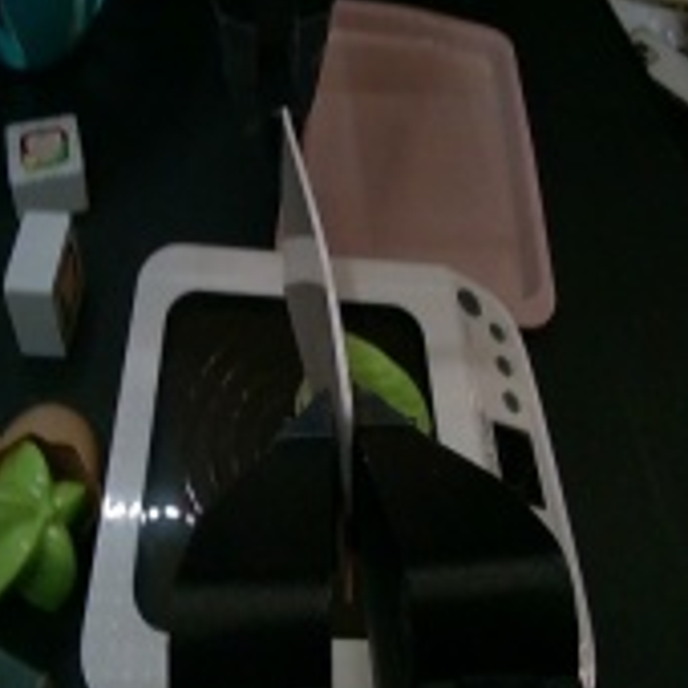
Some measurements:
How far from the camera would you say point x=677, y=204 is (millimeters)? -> 393 millimeters.
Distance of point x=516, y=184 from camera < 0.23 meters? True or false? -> False.
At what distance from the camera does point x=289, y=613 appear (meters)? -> 0.073 meters.
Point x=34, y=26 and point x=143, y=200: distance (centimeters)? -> 10.2 centimeters.
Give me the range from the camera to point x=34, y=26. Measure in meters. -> 0.336 meters.
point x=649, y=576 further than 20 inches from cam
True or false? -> False.
